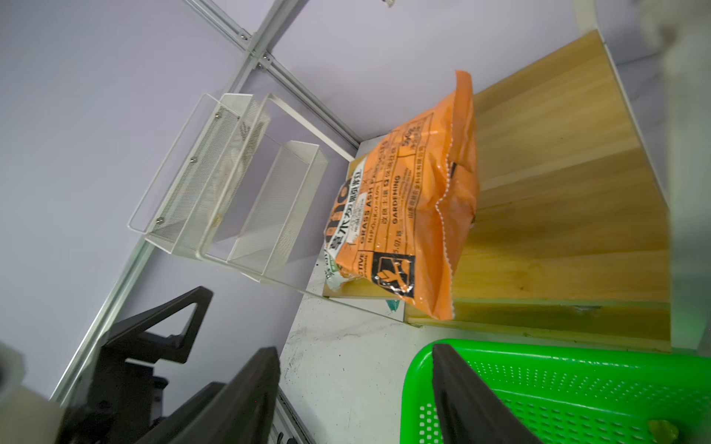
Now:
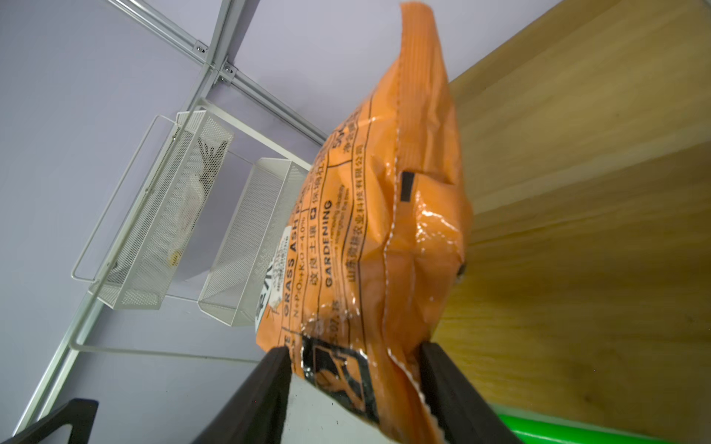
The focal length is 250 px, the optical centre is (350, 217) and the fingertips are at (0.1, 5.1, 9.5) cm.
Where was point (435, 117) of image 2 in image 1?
[466, 135]
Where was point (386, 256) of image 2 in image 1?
[436, 206]
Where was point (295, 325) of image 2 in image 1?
[369, 247]
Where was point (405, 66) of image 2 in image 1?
[456, 104]
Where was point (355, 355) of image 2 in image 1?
[408, 258]
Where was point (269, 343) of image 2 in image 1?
[346, 261]
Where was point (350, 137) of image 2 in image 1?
[415, 141]
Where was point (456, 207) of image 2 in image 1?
[473, 185]
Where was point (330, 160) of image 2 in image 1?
[400, 153]
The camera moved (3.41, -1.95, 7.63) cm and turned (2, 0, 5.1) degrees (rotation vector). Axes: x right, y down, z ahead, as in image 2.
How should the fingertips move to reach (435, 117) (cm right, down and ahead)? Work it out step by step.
Same point in image 1: (466, 135)
Lens distortion: small, but non-square pixels can throw off triangulation
Estimated depth ≈ 8.0 cm
Right of the camera ≈ 2.7 cm
Down from the camera ≈ -3.0 cm
From the fingertips = (right, down, depth) − fingertips = (2.7, -3.0, 8.0) − (0.1, 5.1, 9.5) = (2.6, -8.1, -1.5) cm
Would the fingertips close on that exact spot? no
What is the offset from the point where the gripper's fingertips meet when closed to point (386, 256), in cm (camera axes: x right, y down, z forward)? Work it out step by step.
Same point in image 1: (436, 206)
Lens distortion: small, but non-square pixels can throw off triangulation
Estimated depth ≈ 7.7 cm
Right of the camera = (x − centre x) × depth / focal length = (386 − 350) × 7.7 / 250 = 1.1 cm
Down from the camera = (y − centre y) × depth / focal length = (256 − 217) × 7.7 / 250 = 1.2 cm
From the fingertips = (right, down, depth) − fingertips = (1.1, 1.2, 7.7) − (0.1, 5.1, 9.5) = (1.0, -3.9, -1.8) cm
Would the fingertips close on that exact spot? no
